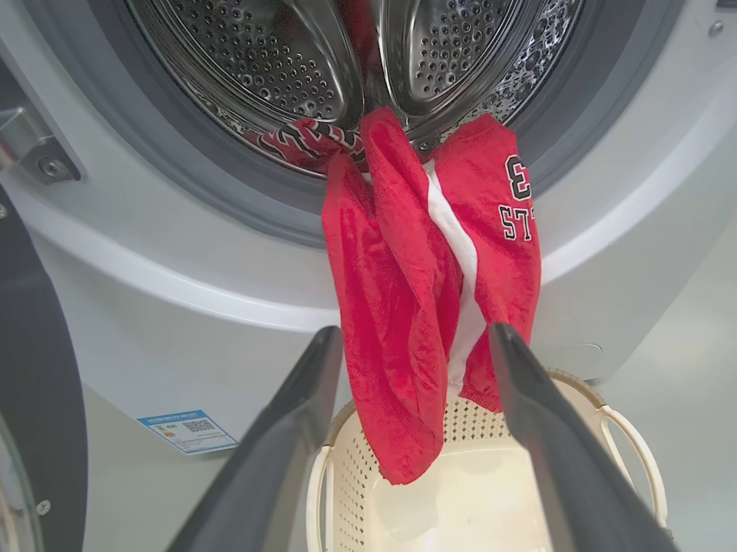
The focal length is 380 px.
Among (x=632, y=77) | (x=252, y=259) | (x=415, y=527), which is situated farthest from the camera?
(x=415, y=527)

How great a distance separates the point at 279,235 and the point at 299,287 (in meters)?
0.05

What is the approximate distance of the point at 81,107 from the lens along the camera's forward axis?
7.60 inches

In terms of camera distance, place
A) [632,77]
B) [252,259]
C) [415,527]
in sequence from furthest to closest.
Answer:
[415,527] → [252,259] → [632,77]

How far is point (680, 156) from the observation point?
236 millimetres

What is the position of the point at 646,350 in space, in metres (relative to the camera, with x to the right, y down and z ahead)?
(0.410, 0.112, 0.510)

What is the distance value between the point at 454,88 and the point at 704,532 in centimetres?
52.0

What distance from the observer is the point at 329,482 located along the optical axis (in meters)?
0.33

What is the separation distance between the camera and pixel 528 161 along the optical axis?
24.5cm

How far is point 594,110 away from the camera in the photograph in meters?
0.21

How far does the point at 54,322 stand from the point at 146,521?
354 millimetres

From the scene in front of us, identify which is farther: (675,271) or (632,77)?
(675,271)

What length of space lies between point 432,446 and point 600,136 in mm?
246

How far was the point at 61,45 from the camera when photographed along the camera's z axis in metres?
0.17

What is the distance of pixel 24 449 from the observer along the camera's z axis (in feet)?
0.57

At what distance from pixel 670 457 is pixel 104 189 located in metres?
0.61

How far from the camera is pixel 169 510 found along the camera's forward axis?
0.44 m

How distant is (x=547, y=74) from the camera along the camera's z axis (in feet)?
0.80

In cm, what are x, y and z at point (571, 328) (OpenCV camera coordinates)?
(20.7, 5.5, 36.4)

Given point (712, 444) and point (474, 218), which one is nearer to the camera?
point (474, 218)

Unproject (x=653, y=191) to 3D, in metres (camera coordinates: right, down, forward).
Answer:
(0.209, -0.062, 0.251)

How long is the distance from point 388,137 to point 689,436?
20.44 inches
